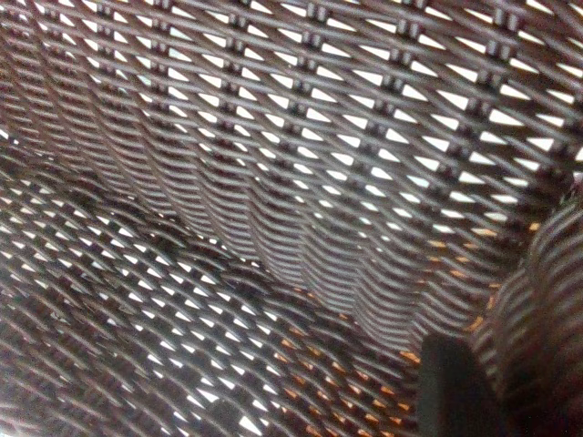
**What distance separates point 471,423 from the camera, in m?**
0.088 m

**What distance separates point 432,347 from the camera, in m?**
0.116 m

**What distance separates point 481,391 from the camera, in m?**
0.098 m

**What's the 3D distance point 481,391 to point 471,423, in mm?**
11 mm

